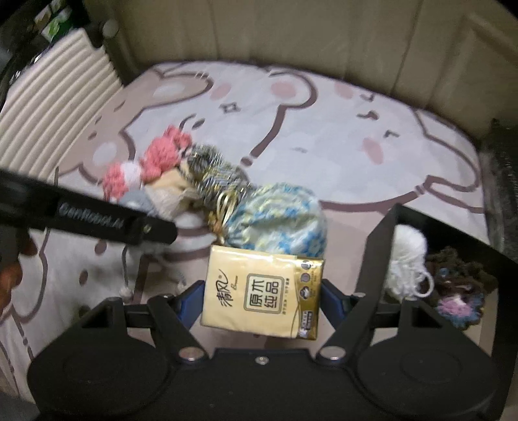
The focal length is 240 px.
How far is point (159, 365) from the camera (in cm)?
4.8
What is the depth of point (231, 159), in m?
0.292
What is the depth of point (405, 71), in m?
0.295
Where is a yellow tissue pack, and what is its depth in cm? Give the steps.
Position in the image: (259, 293)
Edges: (205, 285), (319, 300)
Apparent span = sqrt((319 - 205)^2 + (300 - 285)^2) = 115 px
Physical span ≈ 6.5 cm
Depth = focal length * physical span / apparent span = 240 * 6.5 / 115 = 13.6 cm
